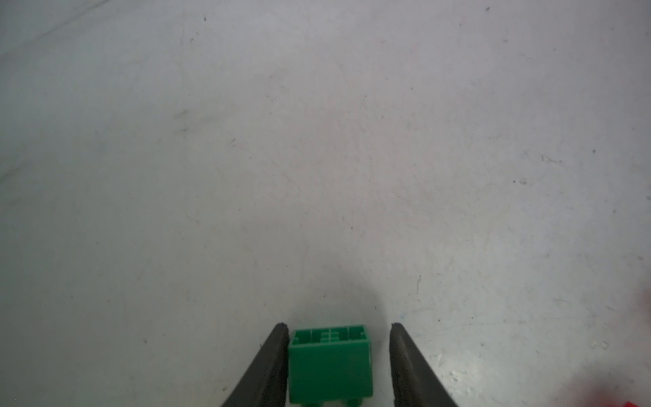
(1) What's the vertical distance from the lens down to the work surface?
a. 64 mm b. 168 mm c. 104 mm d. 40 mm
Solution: c
